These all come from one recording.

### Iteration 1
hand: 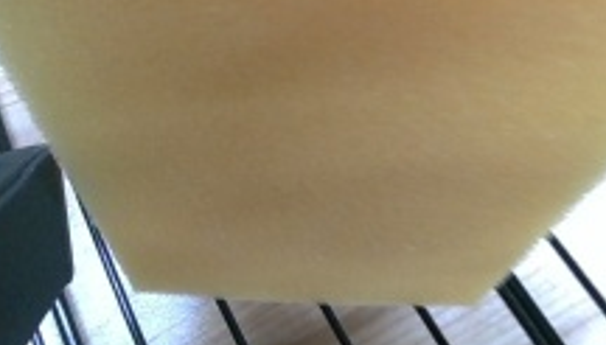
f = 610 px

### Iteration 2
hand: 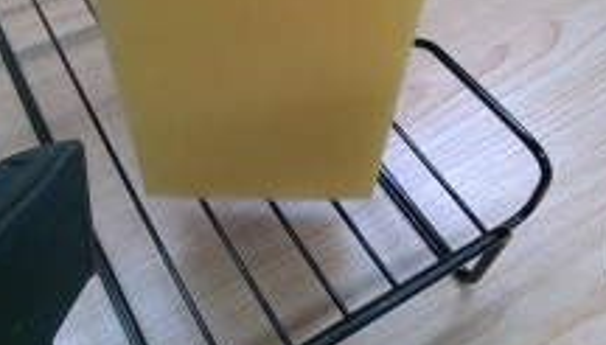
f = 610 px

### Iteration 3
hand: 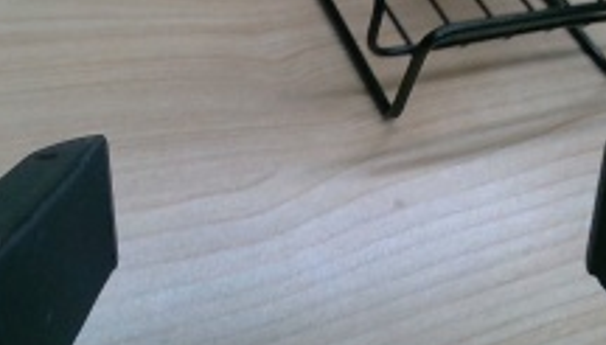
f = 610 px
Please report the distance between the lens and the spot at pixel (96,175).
It's 9.3 cm away.
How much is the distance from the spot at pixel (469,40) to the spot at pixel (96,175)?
Looks like 13.7 cm.
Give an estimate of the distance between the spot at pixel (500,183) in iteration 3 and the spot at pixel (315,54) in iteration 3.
Straight line: 8.2 cm.
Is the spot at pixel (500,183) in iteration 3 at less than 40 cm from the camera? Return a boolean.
true
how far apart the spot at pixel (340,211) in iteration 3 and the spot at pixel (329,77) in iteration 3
Approximately 5.7 cm.
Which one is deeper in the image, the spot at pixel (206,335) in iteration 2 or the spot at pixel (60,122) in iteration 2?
The spot at pixel (60,122) in iteration 2 is further.
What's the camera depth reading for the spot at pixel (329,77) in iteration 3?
22.6 cm.
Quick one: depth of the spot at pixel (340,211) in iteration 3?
It's 19.5 cm away.
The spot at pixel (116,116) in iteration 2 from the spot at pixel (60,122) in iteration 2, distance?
That's roughly 2.2 cm.
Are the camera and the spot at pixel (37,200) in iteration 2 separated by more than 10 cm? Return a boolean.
false
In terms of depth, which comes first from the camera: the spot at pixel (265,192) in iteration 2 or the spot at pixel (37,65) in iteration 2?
I'd say the spot at pixel (265,192) in iteration 2.
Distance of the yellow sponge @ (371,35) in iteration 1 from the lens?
Approximately 4.6 cm.
